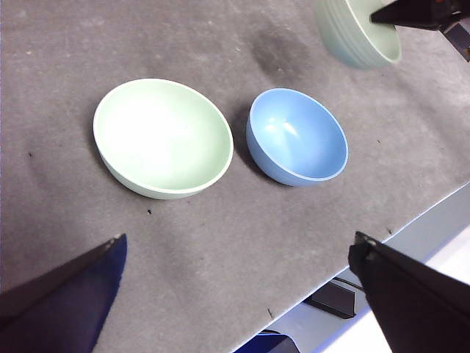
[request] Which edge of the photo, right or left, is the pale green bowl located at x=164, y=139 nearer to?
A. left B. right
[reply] A
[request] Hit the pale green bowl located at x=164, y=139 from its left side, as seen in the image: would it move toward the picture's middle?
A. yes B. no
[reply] A
